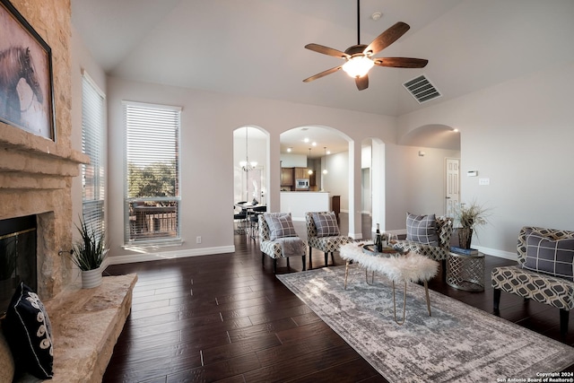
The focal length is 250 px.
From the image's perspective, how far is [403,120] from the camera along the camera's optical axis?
675 centimetres

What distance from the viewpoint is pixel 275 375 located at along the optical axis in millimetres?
1801

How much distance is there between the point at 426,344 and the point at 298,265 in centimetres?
242

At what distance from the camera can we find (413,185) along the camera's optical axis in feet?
23.7

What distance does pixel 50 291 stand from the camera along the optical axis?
212 centimetres

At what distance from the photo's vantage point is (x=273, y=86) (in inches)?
201

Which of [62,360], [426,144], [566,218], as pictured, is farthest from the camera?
[426,144]

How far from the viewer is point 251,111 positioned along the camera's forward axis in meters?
5.27

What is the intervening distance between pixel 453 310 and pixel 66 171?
4.05m

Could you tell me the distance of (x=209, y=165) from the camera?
4.91m

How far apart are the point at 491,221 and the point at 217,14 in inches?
239

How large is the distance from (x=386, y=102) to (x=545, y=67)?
2791 mm

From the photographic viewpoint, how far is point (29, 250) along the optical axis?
2062mm

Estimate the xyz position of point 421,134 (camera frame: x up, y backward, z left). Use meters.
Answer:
(1.54, -6.80, -3.68)

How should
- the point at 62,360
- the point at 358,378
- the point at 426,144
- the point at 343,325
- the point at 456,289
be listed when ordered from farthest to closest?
the point at 426,144
the point at 456,289
the point at 343,325
the point at 358,378
the point at 62,360

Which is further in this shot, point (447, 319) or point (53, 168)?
point (447, 319)

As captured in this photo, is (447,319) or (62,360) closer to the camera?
(62,360)

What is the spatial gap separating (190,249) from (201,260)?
1.42 ft

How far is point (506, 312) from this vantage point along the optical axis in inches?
104

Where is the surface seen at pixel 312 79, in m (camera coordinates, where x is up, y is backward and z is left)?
(1.47, -3.28, -0.34)

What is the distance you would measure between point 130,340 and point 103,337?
2.01ft

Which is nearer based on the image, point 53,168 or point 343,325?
point 53,168

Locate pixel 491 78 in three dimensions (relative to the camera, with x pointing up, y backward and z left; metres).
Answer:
(2.12, -4.68, -3.84)
